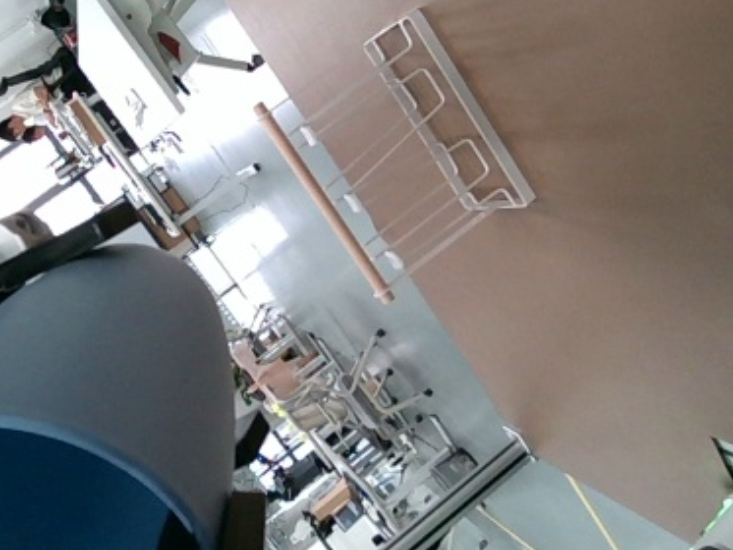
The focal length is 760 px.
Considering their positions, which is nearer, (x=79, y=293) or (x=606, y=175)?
(x=79, y=293)

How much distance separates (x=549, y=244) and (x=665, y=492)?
409 millimetres

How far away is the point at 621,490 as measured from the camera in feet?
3.81

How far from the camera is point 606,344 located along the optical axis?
2.960ft

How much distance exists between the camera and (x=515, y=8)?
0.63m

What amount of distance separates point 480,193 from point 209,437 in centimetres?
76.4

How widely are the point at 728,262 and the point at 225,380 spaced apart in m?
0.55

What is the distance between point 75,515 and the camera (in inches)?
7.07

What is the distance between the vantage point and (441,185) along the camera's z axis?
940 millimetres

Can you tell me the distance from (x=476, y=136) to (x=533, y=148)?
78mm

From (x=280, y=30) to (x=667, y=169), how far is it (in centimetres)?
64.6

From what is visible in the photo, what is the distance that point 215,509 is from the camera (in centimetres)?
13.9

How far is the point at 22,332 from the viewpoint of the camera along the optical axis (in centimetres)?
14.3

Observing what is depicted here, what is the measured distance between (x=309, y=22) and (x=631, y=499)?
816 millimetres

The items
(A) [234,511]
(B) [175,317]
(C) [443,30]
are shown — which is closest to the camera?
(A) [234,511]

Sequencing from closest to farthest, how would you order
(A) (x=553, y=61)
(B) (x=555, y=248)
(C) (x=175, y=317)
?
(C) (x=175, y=317)
(A) (x=553, y=61)
(B) (x=555, y=248)

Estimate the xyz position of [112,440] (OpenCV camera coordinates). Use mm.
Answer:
(-42, 27, 122)

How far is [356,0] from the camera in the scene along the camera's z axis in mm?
837

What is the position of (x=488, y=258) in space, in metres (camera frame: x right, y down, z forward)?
(0.155, -0.022, 1.014)

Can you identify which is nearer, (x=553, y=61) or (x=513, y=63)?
(x=553, y=61)

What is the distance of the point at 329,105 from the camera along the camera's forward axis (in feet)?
3.63

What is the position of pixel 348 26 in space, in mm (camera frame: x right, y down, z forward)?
(-22, -294, 895)
